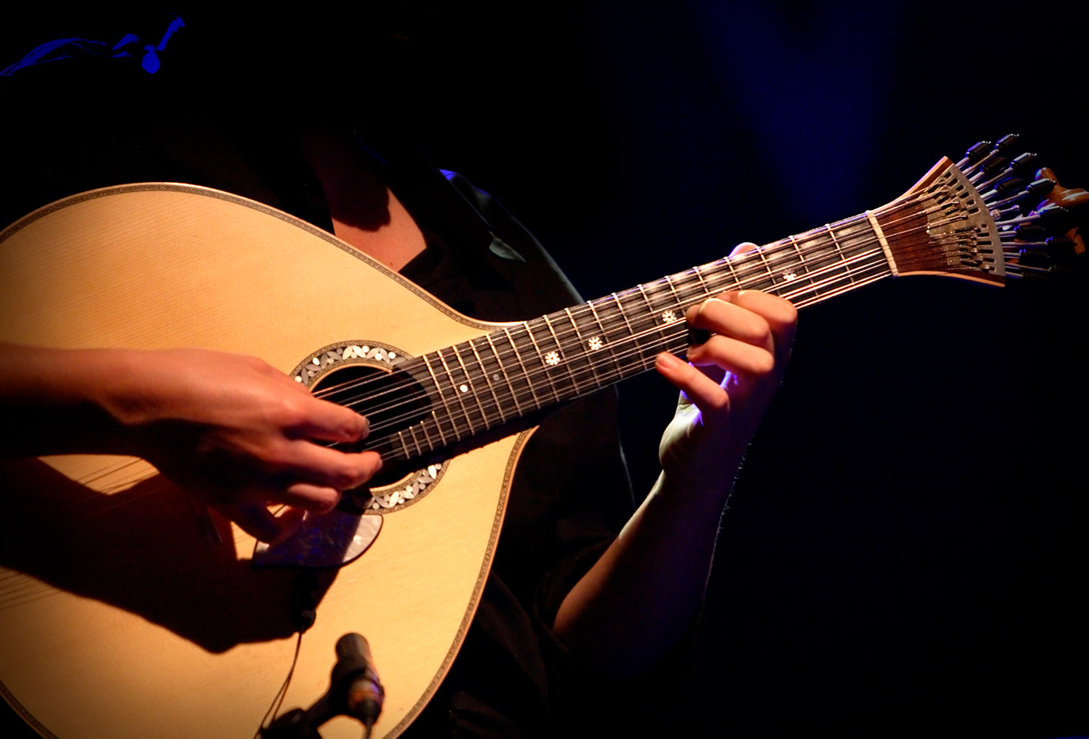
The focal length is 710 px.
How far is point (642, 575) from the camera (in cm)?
46.6
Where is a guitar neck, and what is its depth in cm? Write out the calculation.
Location: (664, 302)
Endpoints: (372, 429), (987, 207)
Apparent span = √((987 − 372)² + (429 − 207)²) = 654 px
Actual span ≈ 39.8 cm
Depth = focal length × actual span / apparent span = 710 × 39.8 / 654 = 43.2 cm
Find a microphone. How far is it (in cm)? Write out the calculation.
Location: (357, 679)
Endpoints: (346, 633), (368, 730)
Apparent span = √((368 − 346)² + (730 − 633)²) = 99 px
Actual span ≈ 5.2 cm
Depth = focal length × actual span / apparent span = 710 × 5.2 / 99 = 37.3 cm
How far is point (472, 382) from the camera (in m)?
0.415
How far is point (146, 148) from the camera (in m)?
0.459
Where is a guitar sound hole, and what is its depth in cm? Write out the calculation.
Location: (384, 422)
Endpoints: (357, 364), (414, 499)
Apparent span = √((414 − 357)² + (499 − 364)²) = 147 px
Actual span ≈ 8.6 cm
Depth = focal length × actual span / apparent span = 710 × 8.6 / 147 = 41.5 cm
